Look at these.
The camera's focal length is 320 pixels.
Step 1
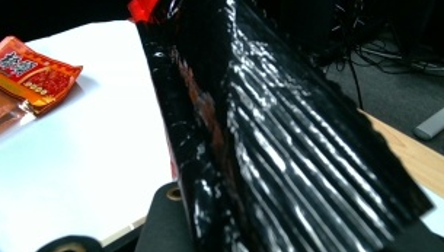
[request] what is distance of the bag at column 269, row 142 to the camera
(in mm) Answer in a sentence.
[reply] The depth is 61 millimeters.
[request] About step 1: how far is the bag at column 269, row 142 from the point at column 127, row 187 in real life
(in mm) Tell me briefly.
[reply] About 267 millimeters apart.
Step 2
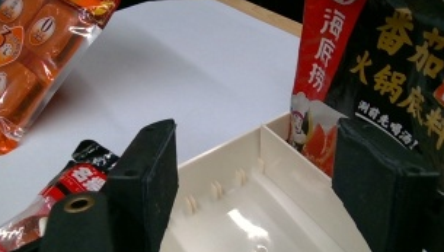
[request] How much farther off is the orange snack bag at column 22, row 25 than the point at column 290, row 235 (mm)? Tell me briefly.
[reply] Something like 115 millimeters.
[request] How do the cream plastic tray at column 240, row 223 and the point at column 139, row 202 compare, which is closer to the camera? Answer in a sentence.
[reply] It looks like the point at column 139, row 202 is nearer.
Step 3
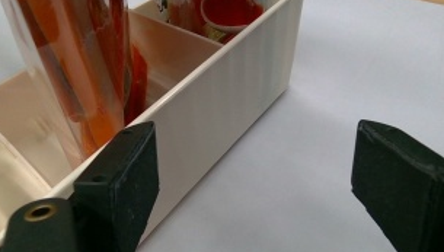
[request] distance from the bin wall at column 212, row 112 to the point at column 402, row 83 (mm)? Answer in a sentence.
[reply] I'd say 175 millimeters.
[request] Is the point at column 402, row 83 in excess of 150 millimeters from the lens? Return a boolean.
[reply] True
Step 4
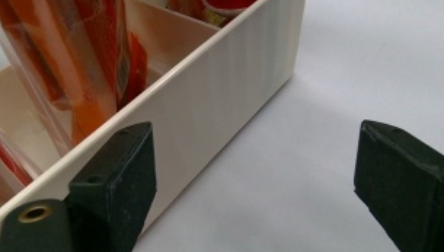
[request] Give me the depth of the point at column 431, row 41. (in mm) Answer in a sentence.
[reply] I'd say 257 millimeters.
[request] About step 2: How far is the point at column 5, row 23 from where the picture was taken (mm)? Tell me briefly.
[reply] Roughly 371 millimeters from the viewpoint.
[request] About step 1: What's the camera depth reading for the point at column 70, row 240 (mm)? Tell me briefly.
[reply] Roughly 70 millimeters.
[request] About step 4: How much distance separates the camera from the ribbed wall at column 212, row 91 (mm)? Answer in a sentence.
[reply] Its depth is about 154 millimeters.
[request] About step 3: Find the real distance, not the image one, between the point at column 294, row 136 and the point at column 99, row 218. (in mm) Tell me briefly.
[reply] About 178 millimeters, straight-line.
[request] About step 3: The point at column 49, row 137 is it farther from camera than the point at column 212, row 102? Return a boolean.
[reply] True
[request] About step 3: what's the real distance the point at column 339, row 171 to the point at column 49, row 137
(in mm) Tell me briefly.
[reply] 211 millimeters or so.
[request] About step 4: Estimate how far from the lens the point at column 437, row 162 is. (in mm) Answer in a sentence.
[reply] It's about 71 millimeters away.
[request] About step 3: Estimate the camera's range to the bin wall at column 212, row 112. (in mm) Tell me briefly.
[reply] Close to 168 millimeters.
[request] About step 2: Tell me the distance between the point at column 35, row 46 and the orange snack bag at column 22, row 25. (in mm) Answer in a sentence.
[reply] My estimate is 39 millimeters.
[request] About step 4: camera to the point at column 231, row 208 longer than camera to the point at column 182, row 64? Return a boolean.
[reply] True
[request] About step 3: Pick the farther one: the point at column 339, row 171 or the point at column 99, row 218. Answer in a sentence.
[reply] It's the point at column 339, row 171.
